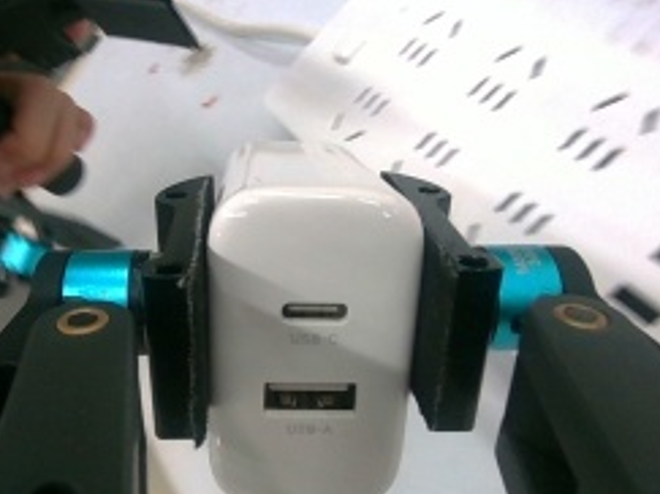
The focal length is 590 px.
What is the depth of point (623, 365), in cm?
6.7
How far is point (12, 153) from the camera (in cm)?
24.1
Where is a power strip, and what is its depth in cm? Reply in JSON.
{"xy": [596, 153], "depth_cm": 16.3}
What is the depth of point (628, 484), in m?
0.052
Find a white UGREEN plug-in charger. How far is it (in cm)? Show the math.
Pixel: (316, 229)
Edge pixels: (213, 325), (414, 325)
Size in pixels = 414 - 213 = 201 px
Physical size: about 3.3 cm
Distance from the camera = focal length * physical size / size in pixels = 590 * 3.3 / 201 = 9.7 cm
